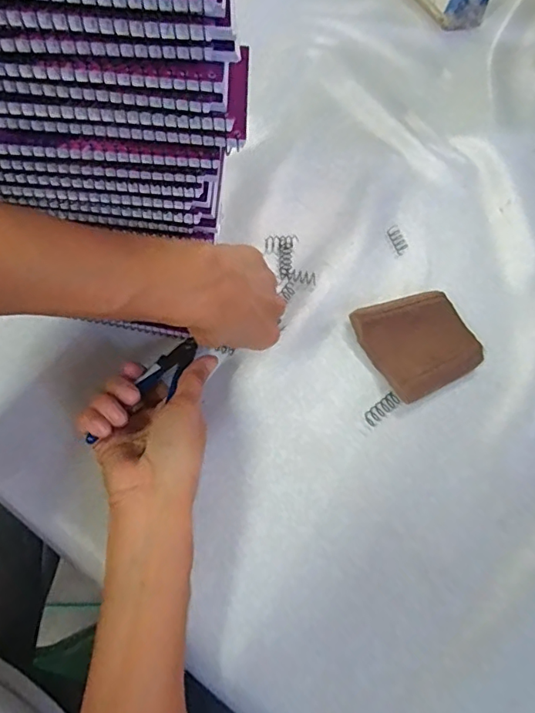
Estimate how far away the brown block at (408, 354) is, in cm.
43.4
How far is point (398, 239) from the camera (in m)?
0.49
